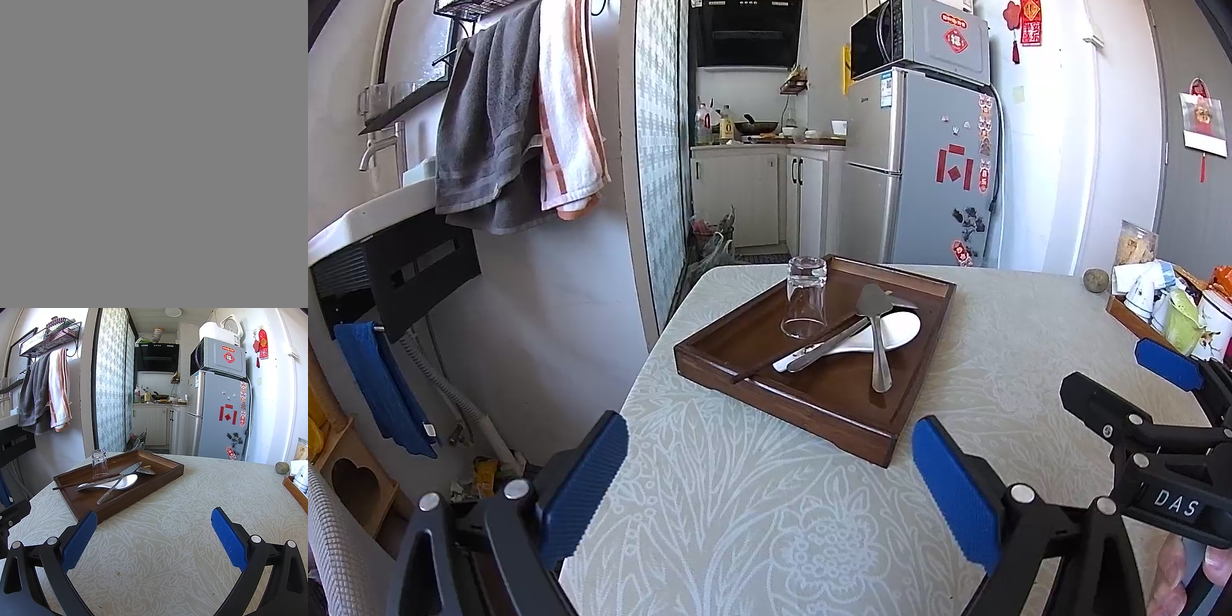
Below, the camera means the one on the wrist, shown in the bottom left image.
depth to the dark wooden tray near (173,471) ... 0.335 meters
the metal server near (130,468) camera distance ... 0.332 meters
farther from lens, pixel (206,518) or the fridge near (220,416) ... The fridge near (220,416)
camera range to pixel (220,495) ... 0.285 meters
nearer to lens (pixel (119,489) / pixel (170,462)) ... Pixel (119,489)
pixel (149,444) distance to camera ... 2.263 meters
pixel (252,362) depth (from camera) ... 0.689 meters
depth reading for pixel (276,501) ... 0.248 meters
